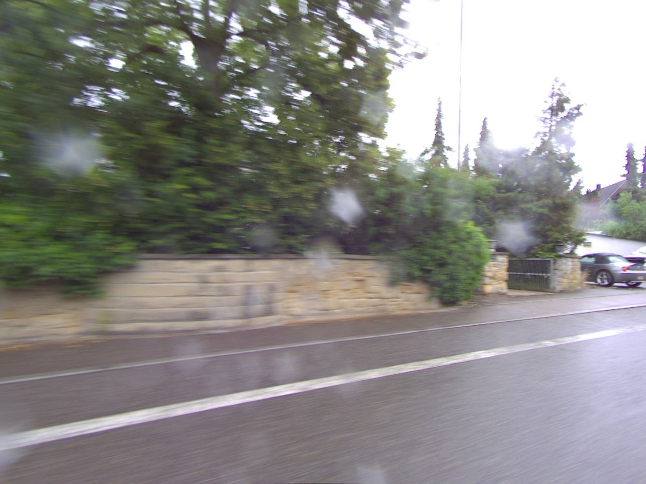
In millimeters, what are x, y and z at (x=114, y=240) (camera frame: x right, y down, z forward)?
(-2979, -21, 5654)

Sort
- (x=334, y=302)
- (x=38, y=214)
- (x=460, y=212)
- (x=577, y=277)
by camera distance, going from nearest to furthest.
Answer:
(x=38, y=214), (x=334, y=302), (x=460, y=212), (x=577, y=277)

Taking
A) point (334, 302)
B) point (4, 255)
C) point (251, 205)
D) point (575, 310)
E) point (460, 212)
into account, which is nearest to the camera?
point (4, 255)

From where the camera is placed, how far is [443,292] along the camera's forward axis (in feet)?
28.7

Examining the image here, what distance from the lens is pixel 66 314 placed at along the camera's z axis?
5.60m

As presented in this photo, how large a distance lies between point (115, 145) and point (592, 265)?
17261mm

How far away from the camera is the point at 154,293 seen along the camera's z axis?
231 inches

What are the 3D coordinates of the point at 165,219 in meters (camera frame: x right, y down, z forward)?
(-2.35, -0.32, 5.92)

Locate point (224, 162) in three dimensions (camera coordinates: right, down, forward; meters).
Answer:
(-1.57, -1.21, 6.32)

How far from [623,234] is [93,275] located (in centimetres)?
3342

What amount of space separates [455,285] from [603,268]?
10.6 meters

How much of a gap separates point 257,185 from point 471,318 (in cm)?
480

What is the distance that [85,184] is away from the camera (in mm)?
5209

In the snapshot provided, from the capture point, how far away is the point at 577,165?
50.2ft

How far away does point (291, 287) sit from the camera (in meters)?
7.25

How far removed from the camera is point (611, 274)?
600 inches

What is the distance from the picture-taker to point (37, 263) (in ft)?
16.9

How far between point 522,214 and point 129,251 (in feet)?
48.5

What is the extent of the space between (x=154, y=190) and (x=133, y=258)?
1003mm

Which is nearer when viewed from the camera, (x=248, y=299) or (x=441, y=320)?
(x=248, y=299)

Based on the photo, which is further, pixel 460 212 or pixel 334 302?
pixel 460 212

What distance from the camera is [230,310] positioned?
6.36 m

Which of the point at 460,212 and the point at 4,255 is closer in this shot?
the point at 4,255
